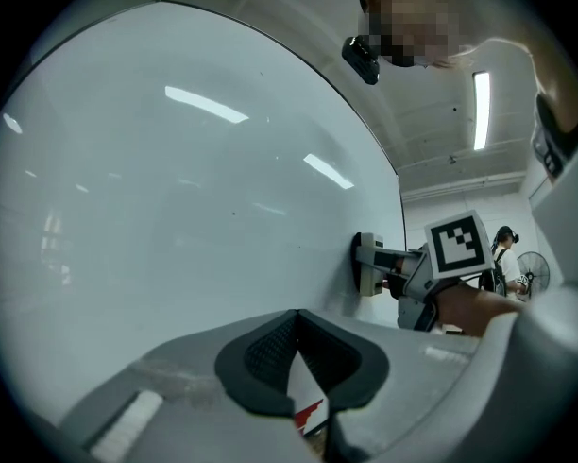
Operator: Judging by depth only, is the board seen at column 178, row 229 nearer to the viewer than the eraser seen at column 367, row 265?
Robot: Yes.
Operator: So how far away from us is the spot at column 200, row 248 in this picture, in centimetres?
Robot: 10.3
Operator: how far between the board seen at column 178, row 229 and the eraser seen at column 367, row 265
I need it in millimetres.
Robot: 243
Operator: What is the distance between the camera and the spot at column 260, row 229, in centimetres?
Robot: 13.8
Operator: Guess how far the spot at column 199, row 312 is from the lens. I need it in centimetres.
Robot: 9.5
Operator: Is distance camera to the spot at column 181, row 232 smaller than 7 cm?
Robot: No.
